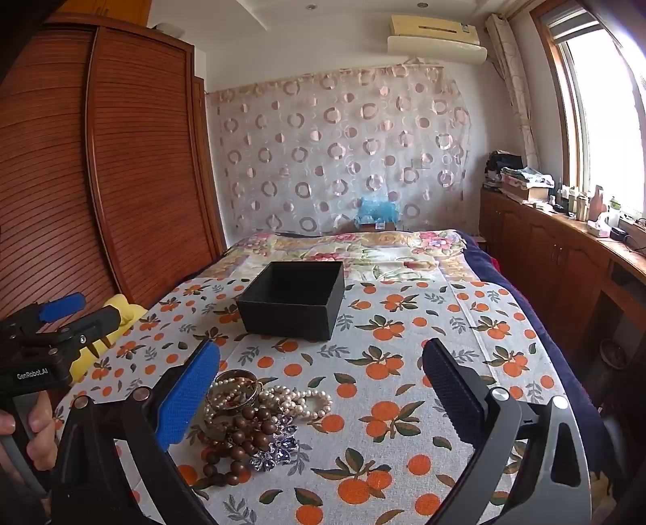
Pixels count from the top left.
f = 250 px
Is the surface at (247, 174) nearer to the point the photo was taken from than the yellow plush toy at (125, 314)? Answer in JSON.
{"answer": false}

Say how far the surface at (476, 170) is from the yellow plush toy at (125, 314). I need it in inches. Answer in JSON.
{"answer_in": 98.3}

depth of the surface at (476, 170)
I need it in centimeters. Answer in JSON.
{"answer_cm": 175.1}

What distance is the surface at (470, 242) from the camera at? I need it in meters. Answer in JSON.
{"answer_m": 1.272}

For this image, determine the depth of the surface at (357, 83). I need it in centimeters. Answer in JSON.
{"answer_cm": 163.1}

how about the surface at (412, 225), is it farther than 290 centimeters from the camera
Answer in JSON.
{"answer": false}

